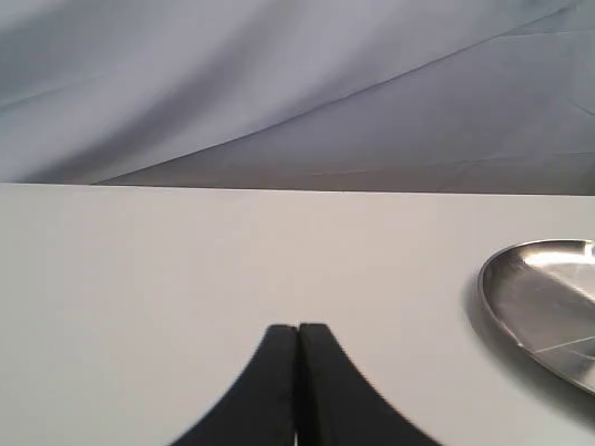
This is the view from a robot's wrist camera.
I need the distance between the fingertips and the plate at pixel x=578, y=315. Tell me briefly.
=> 42.1cm.
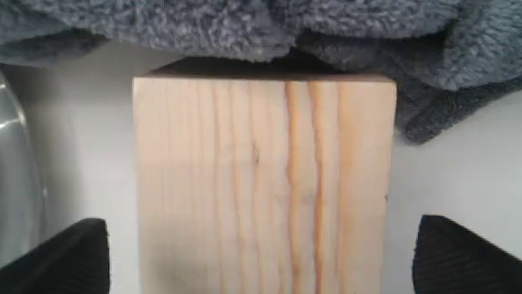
I need the distance between the fingertips and the wooden cube at pixel x=265, y=200. Tell me briefly.
=> 2.5cm.
